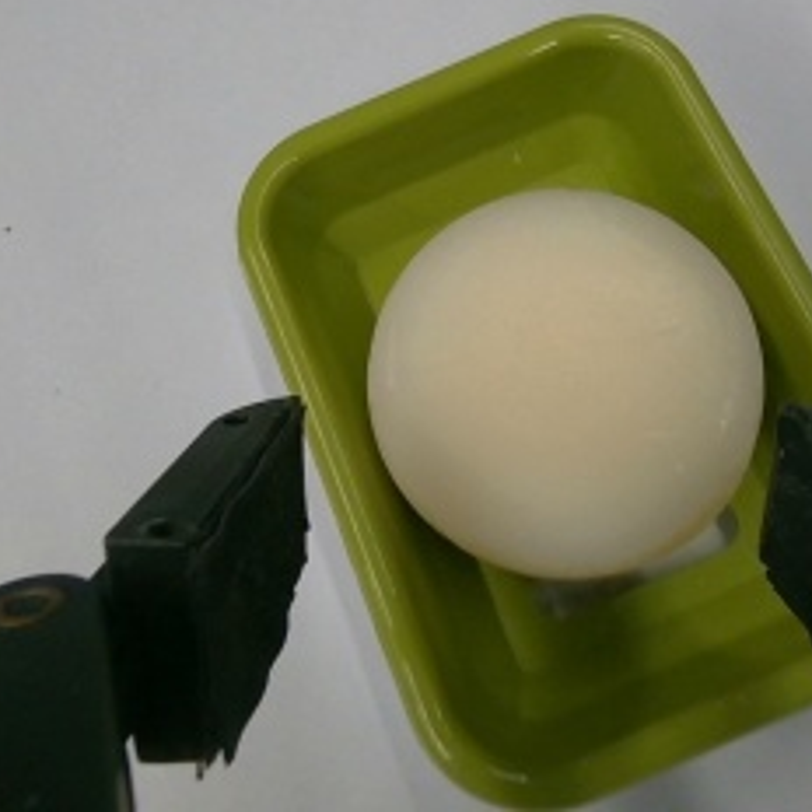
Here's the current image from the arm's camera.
The green dish near (x=334, y=236) is the target. Which way does the round cream soap have to move in the image to reach it, right or left?
Left
If someone slid the round cream soap over to the green dish near (x=334, y=236), would it travel up or down in the frame?
Up
Is the round cream soap narrower than 14 cm or not? True or false?
True
